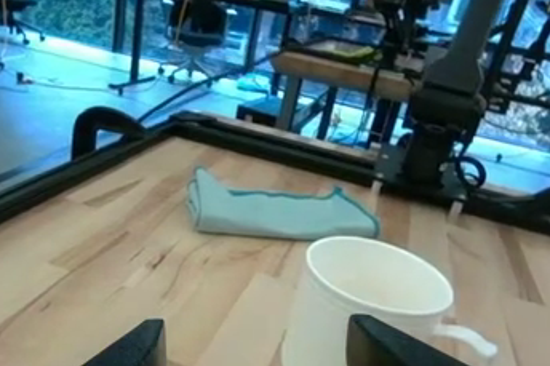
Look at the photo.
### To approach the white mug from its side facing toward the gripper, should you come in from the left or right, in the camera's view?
Left.

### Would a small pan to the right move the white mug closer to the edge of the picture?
No.

